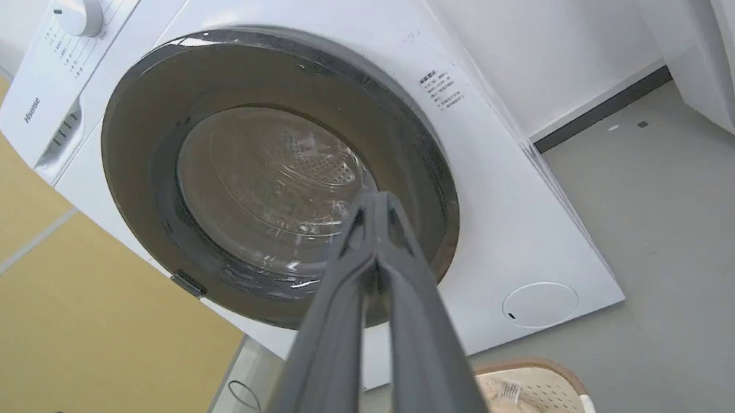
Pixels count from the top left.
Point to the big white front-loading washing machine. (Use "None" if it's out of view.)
(503, 164)
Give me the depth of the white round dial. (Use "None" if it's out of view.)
38.5 centimetres
